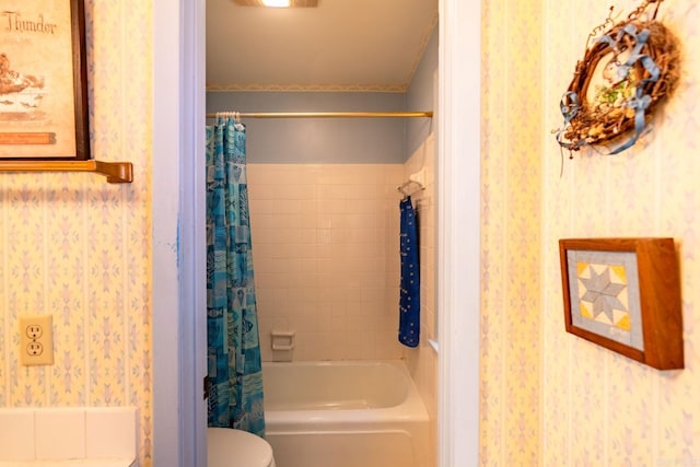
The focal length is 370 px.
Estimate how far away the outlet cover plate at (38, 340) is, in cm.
87.0
